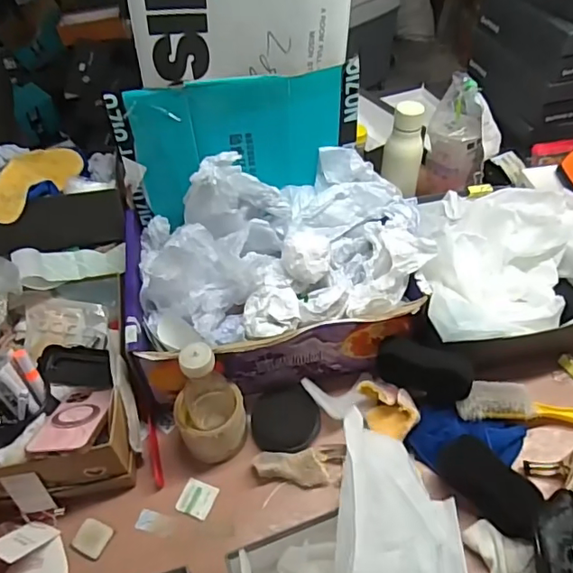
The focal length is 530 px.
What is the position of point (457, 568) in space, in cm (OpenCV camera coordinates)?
(14.3, 23.6, 44.6)

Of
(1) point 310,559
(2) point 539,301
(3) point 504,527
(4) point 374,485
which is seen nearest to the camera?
(4) point 374,485

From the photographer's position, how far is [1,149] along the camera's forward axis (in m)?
0.864

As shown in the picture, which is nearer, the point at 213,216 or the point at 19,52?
the point at 213,216

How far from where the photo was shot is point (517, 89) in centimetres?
108.9

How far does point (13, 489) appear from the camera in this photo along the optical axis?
64.6 cm

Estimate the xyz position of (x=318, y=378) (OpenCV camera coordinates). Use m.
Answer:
(0.047, 0.133, 0.772)

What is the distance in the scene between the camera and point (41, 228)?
2.645 ft

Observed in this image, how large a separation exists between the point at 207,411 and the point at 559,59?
86.9 centimetres

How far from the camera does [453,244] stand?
2.627 feet

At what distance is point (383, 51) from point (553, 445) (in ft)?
7.592

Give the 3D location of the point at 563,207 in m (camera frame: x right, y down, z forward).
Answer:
(0.401, -0.114, 0.773)

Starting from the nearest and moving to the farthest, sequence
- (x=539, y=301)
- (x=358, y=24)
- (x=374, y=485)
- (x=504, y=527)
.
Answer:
(x=374, y=485)
(x=504, y=527)
(x=539, y=301)
(x=358, y=24)

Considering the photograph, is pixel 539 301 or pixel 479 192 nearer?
pixel 539 301

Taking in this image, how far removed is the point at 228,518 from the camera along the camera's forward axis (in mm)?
662

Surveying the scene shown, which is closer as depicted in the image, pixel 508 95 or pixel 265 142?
pixel 265 142

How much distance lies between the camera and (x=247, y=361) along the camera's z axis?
69.6 cm

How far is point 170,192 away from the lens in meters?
0.840

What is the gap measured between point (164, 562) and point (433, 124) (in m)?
0.800

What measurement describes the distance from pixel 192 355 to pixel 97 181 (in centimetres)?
40.3

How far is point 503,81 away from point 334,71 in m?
0.566

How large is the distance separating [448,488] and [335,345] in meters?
0.230

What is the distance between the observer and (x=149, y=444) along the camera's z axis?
73.2 centimetres
